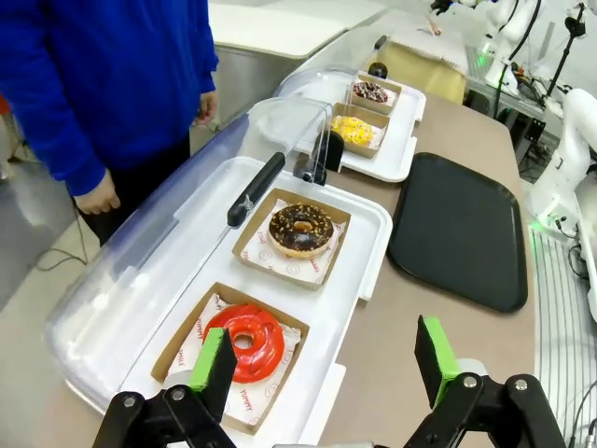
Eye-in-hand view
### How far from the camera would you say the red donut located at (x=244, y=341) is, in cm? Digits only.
38.0

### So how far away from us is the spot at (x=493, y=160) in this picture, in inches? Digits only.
29.6

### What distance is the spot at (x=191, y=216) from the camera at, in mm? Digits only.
499

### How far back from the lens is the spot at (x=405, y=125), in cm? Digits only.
76.3

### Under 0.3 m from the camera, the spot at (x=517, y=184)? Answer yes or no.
No

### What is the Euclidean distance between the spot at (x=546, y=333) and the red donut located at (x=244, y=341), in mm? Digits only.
660

